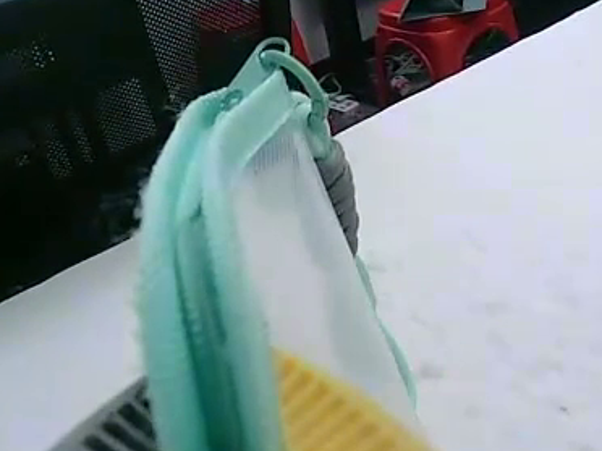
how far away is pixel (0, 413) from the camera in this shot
I'd say 42.8 cm.
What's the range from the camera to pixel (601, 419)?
I'd estimate 32.6 cm.
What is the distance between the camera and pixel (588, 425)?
Maybe 32.4 cm.
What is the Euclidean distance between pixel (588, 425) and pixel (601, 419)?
It's about 0.7 cm.
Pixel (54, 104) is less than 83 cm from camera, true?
Yep
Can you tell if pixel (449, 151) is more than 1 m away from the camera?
Nope
